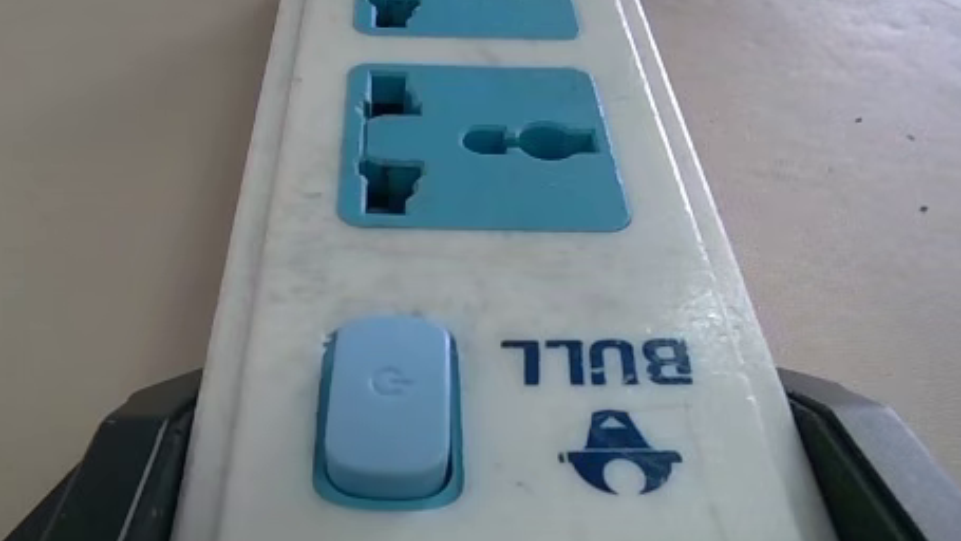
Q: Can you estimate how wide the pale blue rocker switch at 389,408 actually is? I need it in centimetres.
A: 1.3
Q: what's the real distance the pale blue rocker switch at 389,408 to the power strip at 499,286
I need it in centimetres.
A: 2.1
